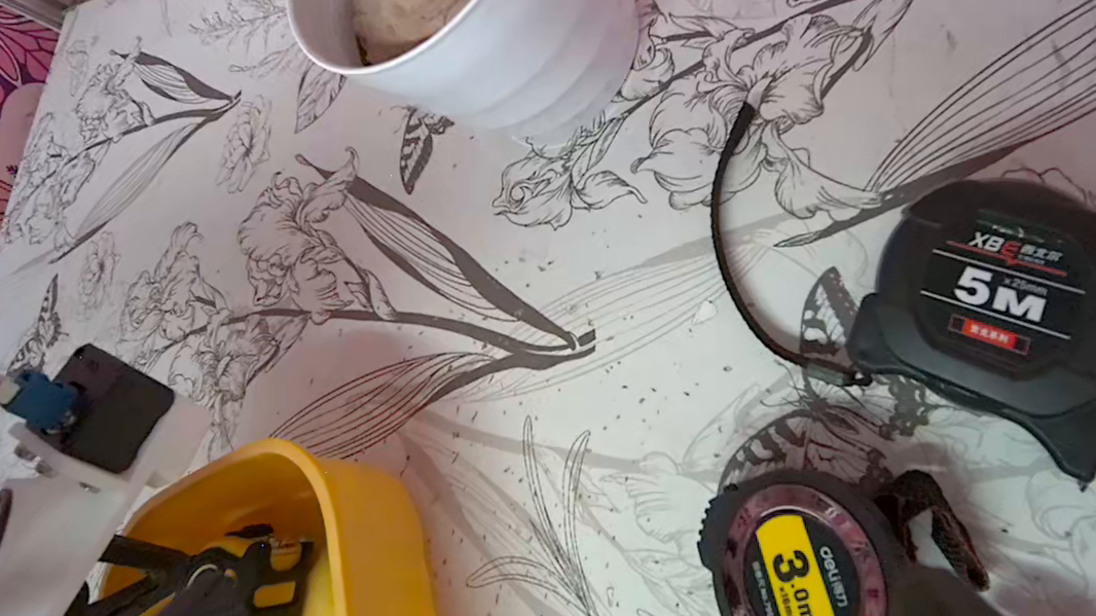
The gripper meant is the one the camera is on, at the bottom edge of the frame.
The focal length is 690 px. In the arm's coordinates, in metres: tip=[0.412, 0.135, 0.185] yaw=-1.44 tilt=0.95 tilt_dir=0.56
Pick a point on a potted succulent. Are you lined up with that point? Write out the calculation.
Potted succulent: at (521, 5)
Going straight down, the gripper lands at: (804, 558)
Offset right in the image: about -0.062 m
Offset up in the image: about 0.163 m
Image right, in the arm's axes = (cos(yaw), sin(yaw)) = (cos(-1.44), sin(-1.44)) = (0.130, -0.991)
Image up, in the arm's axes = (-sin(yaw), cos(yaw)) = (0.991, 0.130)
Move = offset right * image right + offset up * image up = -0.062 * (0.130, -0.991) + 0.163 * (0.991, 0.130) = (0.153, 0.083) m
New position = tip + move = (0.412, 0.135) + (0.153, 0.083) = (0.565, 0.218) m
Distance to move = sqrt(0.153^2 + 0.083^2) = 0.174 m
Lined up (within 0.02 m)? 0.174 >= 0.02, so no
